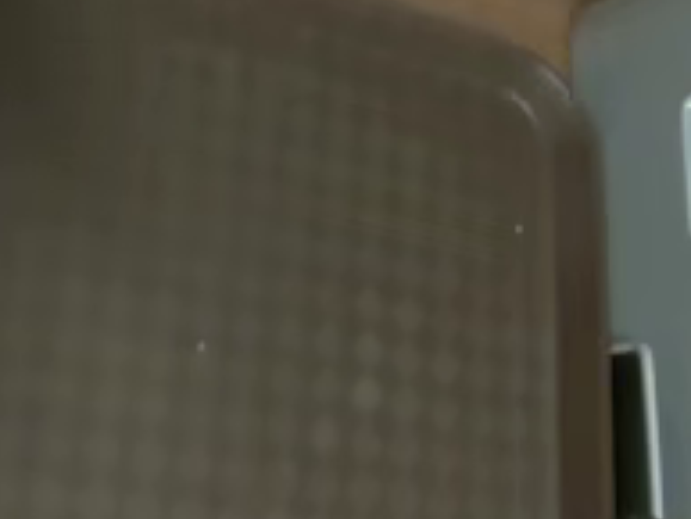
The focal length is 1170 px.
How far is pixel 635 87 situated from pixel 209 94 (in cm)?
19.7

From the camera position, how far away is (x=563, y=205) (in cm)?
54.4

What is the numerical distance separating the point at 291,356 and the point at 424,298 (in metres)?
0.069

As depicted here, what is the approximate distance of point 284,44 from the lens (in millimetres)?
482

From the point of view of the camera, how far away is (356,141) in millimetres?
493

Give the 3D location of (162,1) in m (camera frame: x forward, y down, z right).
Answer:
(0.454, -0.102, -0.073)

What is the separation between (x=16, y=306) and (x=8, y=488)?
0.203ft

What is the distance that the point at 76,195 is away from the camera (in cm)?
41.5

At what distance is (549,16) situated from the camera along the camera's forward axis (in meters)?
0.575

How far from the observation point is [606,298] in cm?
53.2

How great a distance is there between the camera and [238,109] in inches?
18.24

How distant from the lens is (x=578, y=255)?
53.9cm

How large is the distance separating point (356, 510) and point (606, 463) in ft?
0.385

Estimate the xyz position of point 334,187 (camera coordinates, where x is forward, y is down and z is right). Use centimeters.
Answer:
(48.1, -2.9, -0.7)

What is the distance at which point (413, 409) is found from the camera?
47.8cm

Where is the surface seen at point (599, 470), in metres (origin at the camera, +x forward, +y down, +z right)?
(0.515, 0.084, 0.097)
